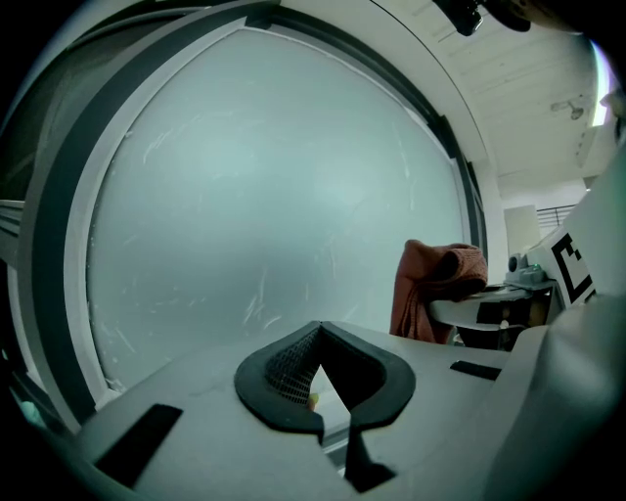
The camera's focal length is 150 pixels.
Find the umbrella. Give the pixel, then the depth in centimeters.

umbrella not visible

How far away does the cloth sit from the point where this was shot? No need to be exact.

11cm

